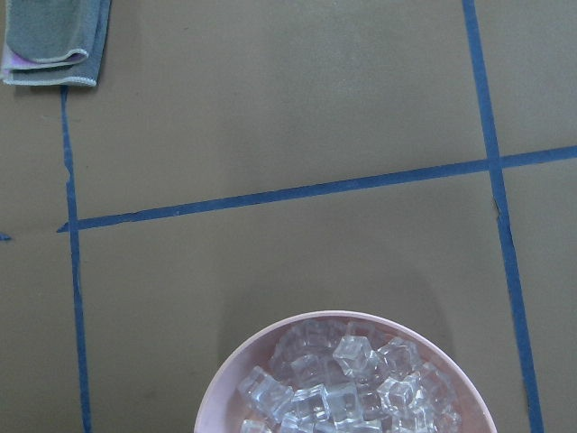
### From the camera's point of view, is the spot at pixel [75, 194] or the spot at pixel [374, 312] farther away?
The spot at pixel [75, 194].

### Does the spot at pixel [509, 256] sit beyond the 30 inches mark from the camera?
No.

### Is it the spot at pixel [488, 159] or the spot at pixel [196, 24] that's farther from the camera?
The spot at pixel [196, 24].

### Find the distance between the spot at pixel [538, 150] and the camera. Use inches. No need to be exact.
14 inches.

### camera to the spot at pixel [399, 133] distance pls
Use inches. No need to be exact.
15 inches.

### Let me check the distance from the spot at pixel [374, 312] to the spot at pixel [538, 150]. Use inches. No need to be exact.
8 inches.

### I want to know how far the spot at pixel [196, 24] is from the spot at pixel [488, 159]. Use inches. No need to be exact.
12 inches.

